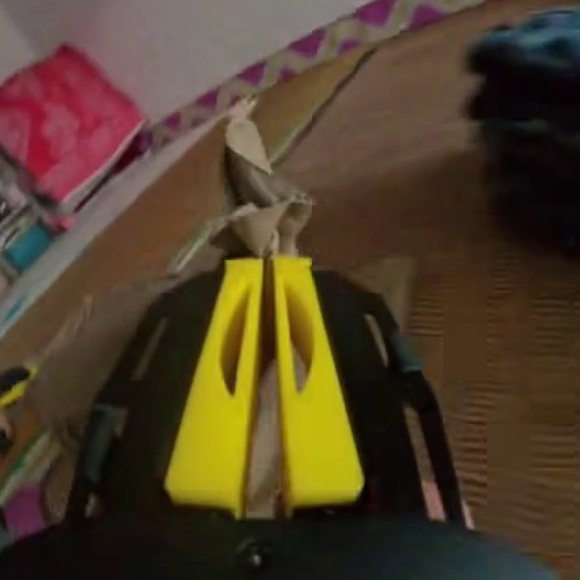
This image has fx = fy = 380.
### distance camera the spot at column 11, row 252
2289 millimetres.

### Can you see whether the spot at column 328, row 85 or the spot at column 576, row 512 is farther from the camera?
The spot at column 328, row 85.

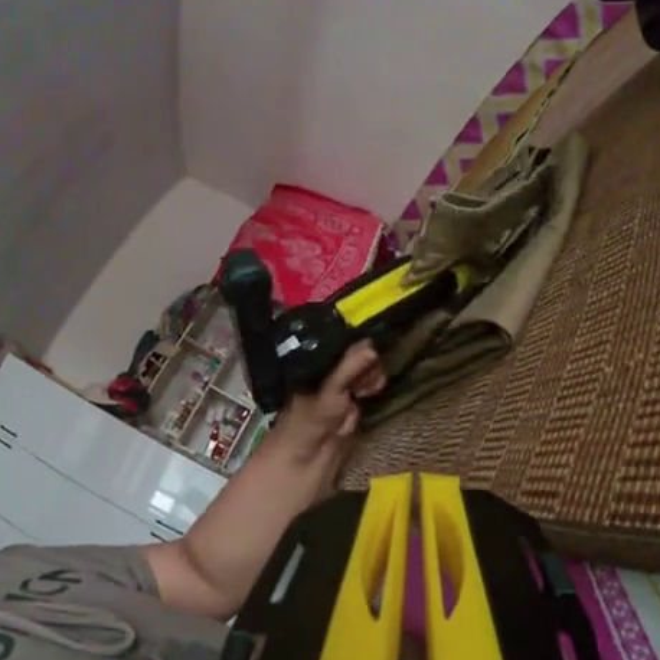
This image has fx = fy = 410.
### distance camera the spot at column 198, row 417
3098 millimetres.

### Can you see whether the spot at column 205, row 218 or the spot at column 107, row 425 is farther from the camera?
The spot at column 205, row 218.

